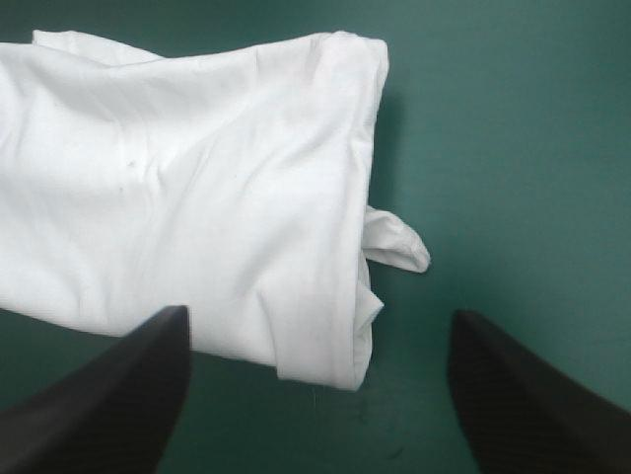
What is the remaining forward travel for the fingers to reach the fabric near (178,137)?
0.174 meters.

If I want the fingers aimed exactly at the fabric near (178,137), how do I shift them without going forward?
0.080 meters left and 0.015 meters up, then it's aligned.

